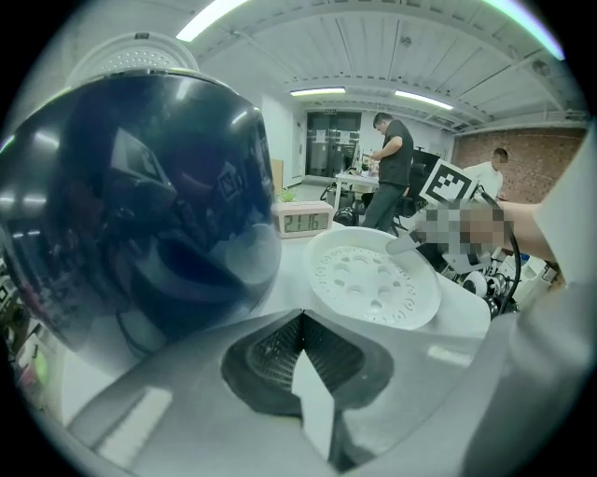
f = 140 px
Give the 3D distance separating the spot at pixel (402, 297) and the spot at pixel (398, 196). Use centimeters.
Around 143.8 centimeters
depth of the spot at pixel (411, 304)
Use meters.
Around 0.165 meters
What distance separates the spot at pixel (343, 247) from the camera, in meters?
Around 0.288 meters
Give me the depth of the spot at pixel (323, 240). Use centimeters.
Around 26.7 centimeters
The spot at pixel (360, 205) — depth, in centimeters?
Around 247.3 centimeters
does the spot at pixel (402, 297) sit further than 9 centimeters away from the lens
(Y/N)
Y
